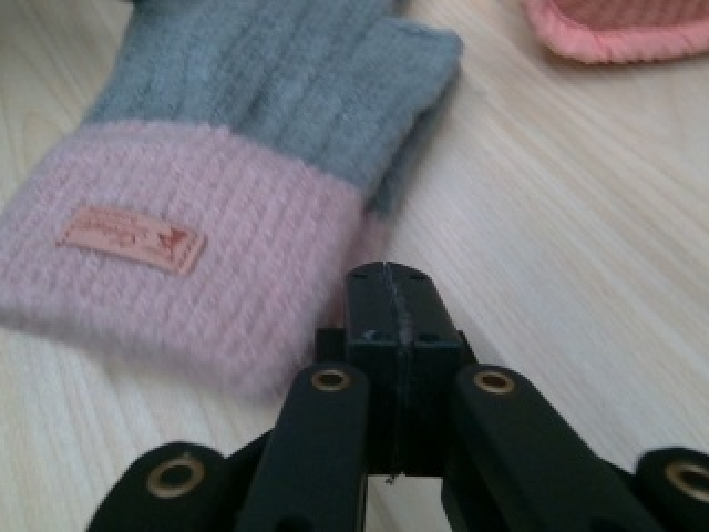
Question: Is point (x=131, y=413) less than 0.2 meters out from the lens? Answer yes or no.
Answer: Yes.

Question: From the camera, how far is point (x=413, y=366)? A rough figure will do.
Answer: The z-distance from the camera to point (x=413, y=366) is 0.07 meters.

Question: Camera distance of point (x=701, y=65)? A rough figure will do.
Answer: Point (x=701, y=65) sits 0.15 meters from the camera.

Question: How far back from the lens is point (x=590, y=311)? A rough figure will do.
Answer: The estimated depth of point (x=590, y=311) from the camera is 0.13 meters.

